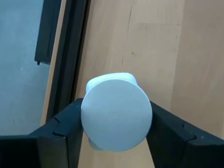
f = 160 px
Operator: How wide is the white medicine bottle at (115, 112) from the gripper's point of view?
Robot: 3.7 centimetres or so.
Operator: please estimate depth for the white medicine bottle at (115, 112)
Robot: The depth is 9.5 centimetres.
